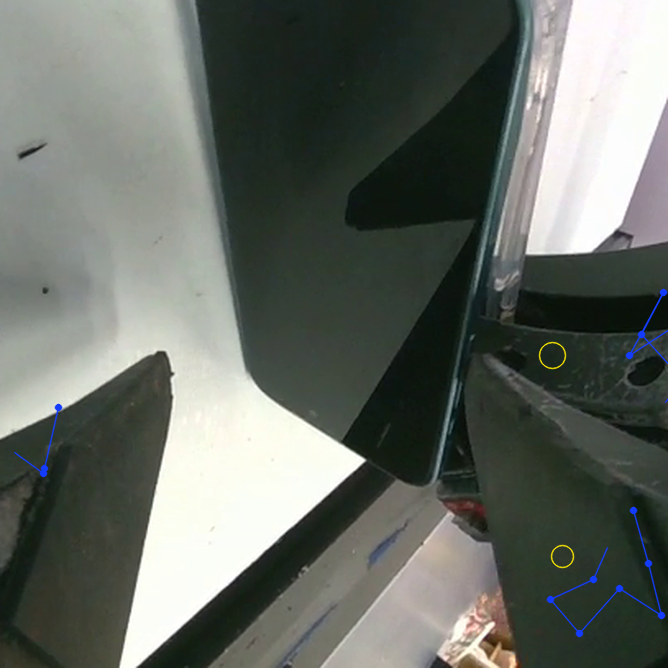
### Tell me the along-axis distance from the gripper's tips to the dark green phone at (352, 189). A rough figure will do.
22 mm

